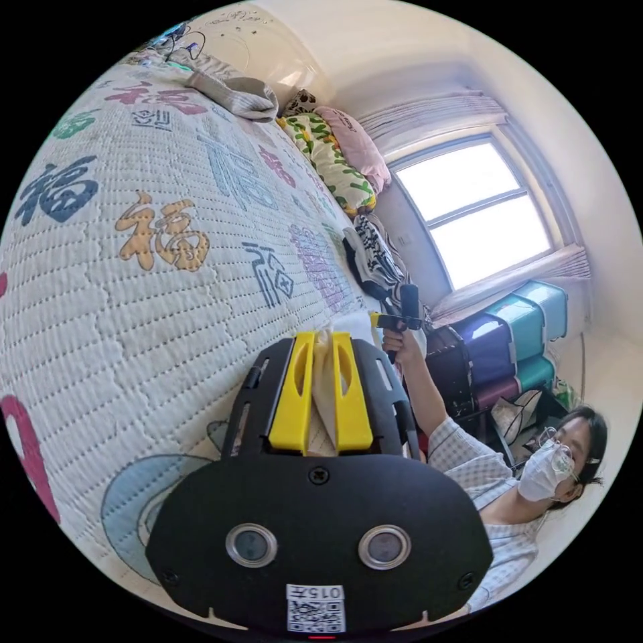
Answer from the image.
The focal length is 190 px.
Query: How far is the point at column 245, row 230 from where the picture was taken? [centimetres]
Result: Close to 16.0cm.
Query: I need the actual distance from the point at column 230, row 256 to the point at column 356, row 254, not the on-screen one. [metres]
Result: Straight line: 0.433m.
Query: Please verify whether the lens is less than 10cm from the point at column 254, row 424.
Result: Yes.
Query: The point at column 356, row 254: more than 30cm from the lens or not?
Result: Yes.
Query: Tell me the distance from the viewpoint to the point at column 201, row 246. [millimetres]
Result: About 112mm.
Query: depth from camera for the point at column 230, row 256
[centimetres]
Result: Its depth is about 13.4cm.
